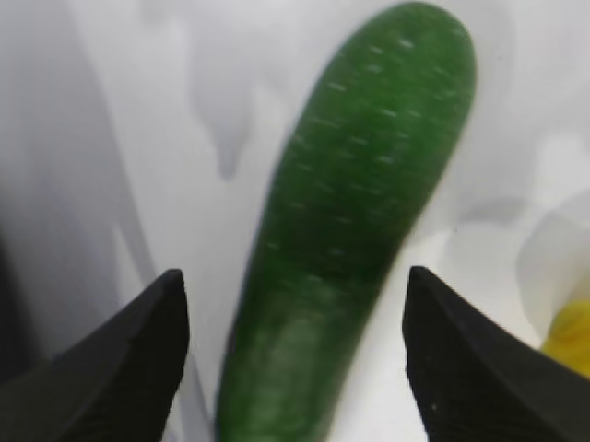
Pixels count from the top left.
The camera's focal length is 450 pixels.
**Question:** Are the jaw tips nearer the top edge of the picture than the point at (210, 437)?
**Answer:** yes

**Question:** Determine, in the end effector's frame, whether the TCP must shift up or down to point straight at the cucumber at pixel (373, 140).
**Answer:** up

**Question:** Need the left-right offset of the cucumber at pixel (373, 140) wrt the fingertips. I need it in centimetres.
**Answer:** 2.0cm right

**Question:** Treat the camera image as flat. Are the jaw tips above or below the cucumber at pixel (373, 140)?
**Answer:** below

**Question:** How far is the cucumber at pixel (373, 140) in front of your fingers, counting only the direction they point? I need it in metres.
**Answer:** 0.007m

